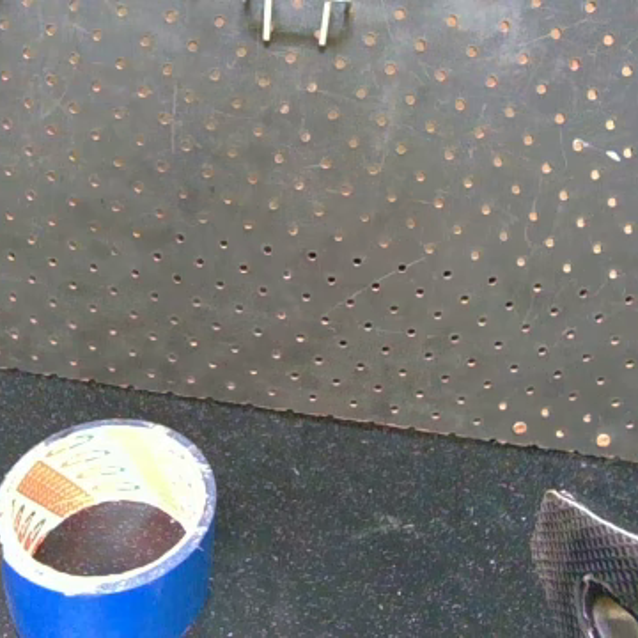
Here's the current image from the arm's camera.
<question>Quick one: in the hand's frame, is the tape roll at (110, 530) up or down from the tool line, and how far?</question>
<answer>Down: 6.1 inches.</answer>
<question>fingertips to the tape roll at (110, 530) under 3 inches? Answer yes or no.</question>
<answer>No.</answer>
